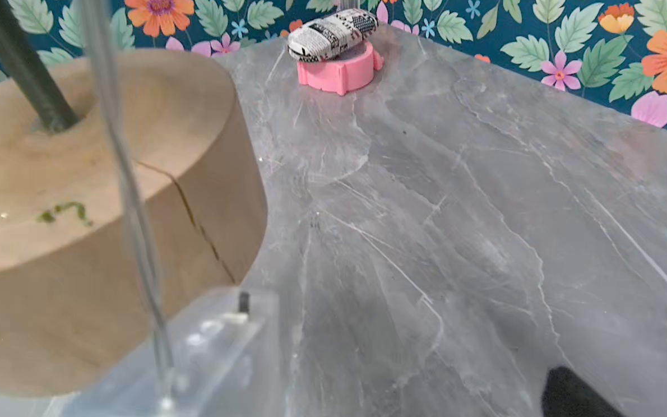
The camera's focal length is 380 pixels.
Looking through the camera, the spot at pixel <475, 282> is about 29.9 cm away.
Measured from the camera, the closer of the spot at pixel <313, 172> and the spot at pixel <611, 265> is the spot at pixel <611, 265>.
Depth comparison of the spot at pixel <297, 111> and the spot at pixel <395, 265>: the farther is the spot at pixel <297, 111>.
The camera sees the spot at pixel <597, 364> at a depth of 25.0 cm.
